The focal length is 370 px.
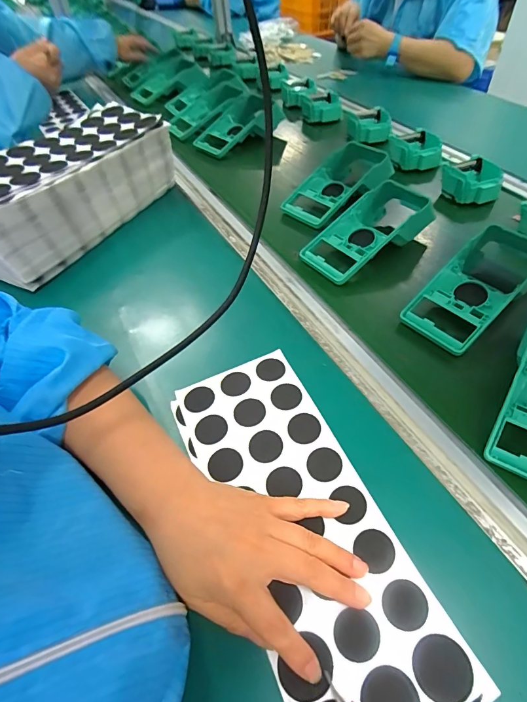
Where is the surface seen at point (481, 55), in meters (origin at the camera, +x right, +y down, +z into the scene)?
(0.536, -0.717, 0.916)

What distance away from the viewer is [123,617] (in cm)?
19.7

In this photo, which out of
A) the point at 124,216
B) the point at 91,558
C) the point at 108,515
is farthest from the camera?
the point at 124,216

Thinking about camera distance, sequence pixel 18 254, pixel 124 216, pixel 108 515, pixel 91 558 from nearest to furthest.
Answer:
1. pixel 91 558
2. pixel 108 515
3. pixel 18 254
4. pixel 124 216

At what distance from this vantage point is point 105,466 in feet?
0.88

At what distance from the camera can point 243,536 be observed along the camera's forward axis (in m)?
0.23

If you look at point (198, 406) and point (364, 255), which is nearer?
point (198, 406)

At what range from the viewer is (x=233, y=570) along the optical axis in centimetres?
21.6

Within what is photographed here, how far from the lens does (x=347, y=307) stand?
0.44 meters

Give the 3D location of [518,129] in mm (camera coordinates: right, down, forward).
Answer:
(554, -473, 792)

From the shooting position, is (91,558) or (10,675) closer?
(10,675)

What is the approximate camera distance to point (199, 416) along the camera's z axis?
34.6cm

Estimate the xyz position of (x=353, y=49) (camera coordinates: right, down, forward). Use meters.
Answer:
(0.242, -0.784, 1.007)

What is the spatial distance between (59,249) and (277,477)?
0.41m

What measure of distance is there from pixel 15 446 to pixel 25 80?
691 mm

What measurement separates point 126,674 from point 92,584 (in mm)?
50

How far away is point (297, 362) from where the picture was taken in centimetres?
37.9

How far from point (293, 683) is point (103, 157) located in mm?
594

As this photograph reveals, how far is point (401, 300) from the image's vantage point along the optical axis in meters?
0.44

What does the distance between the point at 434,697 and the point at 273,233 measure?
535 millimetres

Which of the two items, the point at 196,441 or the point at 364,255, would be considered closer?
the point at 196,441

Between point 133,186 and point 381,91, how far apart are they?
2.470ft

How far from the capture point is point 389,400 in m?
0.34
